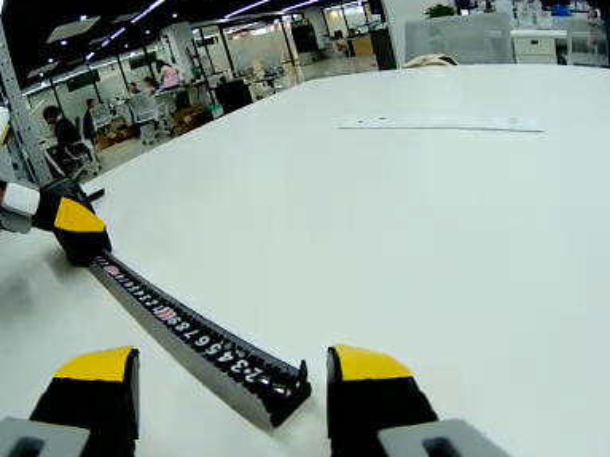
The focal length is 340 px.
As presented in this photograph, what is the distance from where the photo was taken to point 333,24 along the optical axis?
17.268ft

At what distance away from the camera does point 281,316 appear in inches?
7.32

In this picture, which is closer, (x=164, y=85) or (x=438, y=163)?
(x=438, y=163)

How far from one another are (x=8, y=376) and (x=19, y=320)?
0.247 feet

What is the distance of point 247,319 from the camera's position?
7.41 inches

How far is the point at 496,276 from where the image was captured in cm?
17.2

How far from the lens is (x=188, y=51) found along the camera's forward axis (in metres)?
4.949

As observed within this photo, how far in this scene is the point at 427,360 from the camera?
0.140 meters

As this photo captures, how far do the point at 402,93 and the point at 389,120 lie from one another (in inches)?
7.70

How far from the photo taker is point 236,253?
251mm

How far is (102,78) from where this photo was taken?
461.8 cm

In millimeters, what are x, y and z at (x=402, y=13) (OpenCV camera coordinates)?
(1665, -3171, 4259)

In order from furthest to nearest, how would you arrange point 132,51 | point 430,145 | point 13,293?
point 132,51
point 430,145
point 13,293

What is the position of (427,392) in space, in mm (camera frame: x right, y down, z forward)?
(55, 70, 126)

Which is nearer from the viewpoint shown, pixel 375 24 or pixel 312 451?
pixel 312 451

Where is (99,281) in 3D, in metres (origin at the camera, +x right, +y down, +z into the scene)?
(-0.172, 0.050, 0.247)

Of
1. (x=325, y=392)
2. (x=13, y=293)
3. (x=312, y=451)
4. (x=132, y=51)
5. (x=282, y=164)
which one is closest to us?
(x=312, y=451)

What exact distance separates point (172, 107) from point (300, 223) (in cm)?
551.8

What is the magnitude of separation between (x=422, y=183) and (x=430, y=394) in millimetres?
198

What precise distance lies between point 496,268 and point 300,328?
4.69 inches

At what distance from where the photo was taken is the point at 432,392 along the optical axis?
12.5 cm

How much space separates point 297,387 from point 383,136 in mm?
356

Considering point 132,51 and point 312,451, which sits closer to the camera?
point 312,451
